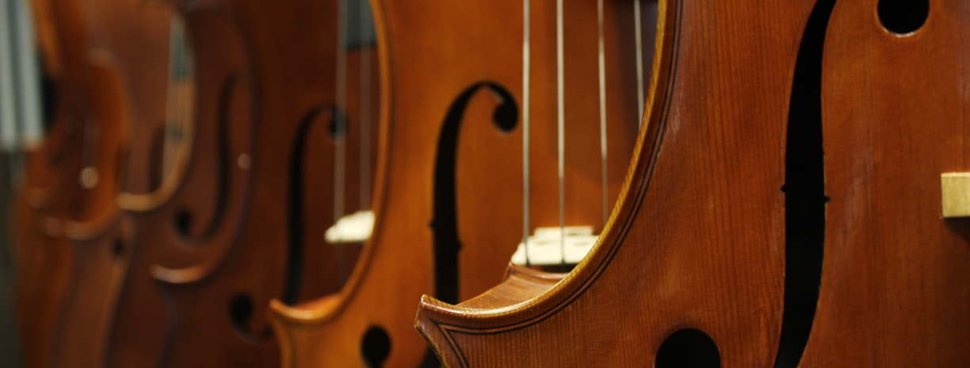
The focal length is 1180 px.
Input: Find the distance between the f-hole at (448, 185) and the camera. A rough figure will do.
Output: About 13 in.
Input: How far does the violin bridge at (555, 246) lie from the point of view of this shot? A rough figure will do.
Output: About 12 in.
